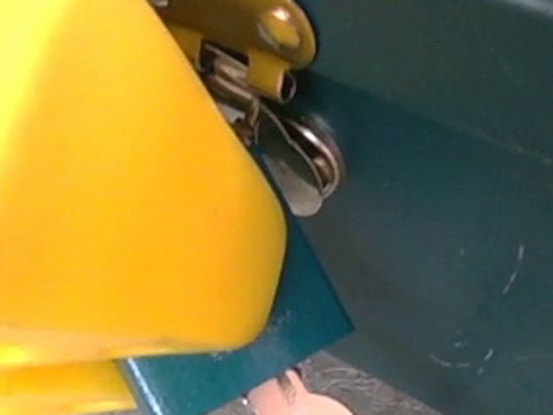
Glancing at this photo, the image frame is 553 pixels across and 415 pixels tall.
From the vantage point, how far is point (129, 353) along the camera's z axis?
72mm

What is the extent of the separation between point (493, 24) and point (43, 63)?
35mm

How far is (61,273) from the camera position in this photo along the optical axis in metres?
0.06

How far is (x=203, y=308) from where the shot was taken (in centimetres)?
7.3

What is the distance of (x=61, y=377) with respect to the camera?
0.08m

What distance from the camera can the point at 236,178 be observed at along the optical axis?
76mm

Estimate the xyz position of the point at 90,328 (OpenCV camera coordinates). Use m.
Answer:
(-0.015, 0.010, 0.062)

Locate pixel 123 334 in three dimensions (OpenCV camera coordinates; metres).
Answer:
(-0.013, 0.011, 0.065)

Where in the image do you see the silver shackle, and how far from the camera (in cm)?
(298,160), 9.4 cm

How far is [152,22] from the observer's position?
6.5 cm

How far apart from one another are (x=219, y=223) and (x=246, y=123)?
21 millimetres

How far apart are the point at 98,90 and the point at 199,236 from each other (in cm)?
1.7

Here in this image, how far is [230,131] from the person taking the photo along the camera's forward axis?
0.07 meters

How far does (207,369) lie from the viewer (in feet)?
0.28

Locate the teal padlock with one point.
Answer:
(240, 355)
